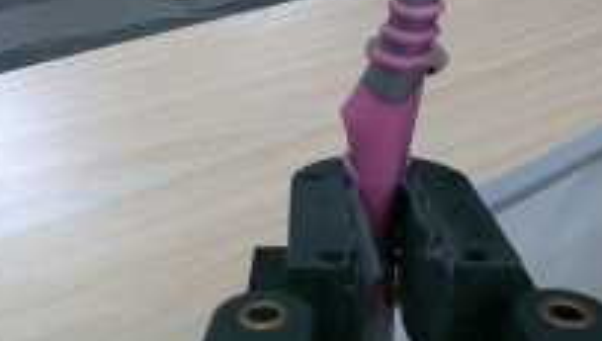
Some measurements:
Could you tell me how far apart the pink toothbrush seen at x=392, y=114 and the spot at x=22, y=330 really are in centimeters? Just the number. 19.4
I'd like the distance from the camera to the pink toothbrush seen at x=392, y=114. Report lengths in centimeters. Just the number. 9.4
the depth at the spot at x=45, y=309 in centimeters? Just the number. 24.4
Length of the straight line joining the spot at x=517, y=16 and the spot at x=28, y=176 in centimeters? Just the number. 32.1
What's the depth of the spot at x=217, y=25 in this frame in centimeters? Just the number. 39.9
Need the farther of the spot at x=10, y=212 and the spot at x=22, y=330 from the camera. spot at x=10, y=212
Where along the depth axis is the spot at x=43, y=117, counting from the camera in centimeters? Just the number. 32.5
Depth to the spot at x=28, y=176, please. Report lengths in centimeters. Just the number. 29.5
